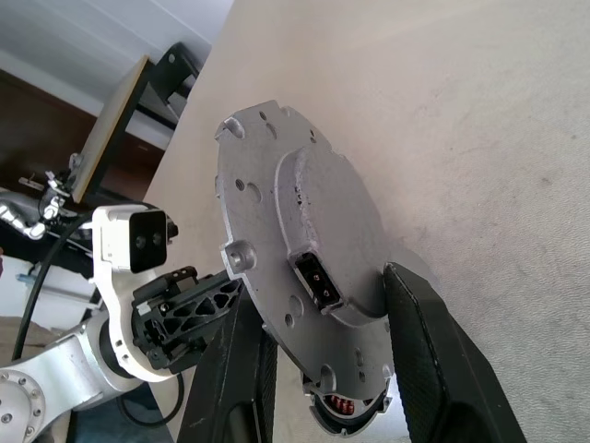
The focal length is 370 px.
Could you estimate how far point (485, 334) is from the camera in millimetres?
161

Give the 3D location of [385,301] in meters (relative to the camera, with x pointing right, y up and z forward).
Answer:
(0.025, -0.022, 0.097)

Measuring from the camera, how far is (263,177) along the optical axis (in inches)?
3.49

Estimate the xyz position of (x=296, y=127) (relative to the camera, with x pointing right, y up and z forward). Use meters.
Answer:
(0.002, 0.028, 0.112)

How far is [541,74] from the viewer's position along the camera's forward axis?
18.1 centimetres

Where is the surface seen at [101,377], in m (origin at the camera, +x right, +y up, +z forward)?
(-0.122, -0.102, 0.232)

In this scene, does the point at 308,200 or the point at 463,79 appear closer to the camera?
the point at 308,200

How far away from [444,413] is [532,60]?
198 millimetres

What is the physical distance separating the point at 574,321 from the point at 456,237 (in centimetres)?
6.0

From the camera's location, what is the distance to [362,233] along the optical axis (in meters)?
0.107

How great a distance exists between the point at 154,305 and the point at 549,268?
20.0 centimetres

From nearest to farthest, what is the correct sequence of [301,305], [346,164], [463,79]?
[301,305] < [346,164] < [463,79]

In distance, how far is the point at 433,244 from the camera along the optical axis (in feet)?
0.634

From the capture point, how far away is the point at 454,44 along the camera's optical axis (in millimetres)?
231

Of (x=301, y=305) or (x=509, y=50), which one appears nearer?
(x=301, y=305)

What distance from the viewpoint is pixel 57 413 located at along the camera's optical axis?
241mm

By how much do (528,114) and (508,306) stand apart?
3.74 inches

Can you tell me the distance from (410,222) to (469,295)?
0.054 meters

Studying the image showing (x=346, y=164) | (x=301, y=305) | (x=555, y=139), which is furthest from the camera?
(x=555, y=139)

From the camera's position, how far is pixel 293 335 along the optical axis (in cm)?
7.5

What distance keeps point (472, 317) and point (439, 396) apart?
12.0 cm

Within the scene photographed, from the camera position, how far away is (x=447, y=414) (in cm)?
6.1
